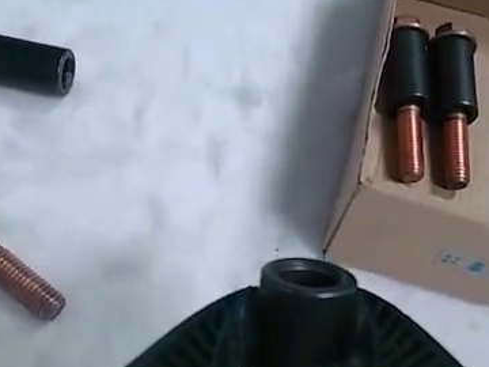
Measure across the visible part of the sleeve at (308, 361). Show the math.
Actual size: about 1.9 cm
Opposite edges: (251, 353), (343, 366)
Apparent size = sqrt((343 - 251)^2 + (366 - 353)^2) = 93 px
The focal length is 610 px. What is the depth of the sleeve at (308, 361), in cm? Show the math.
Distance from the camera = focal length * actual size / apparent size = 610 * 1.9 / 93 = 12.5 cm
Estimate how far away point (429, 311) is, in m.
0.212
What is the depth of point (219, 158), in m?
0.222
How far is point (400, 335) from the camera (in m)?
0.116
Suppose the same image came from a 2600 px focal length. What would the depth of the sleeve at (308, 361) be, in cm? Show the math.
Distance from the camera = focal length * actual size / apparent size = 2600 * 1.9 / 93 = 53.1 cm
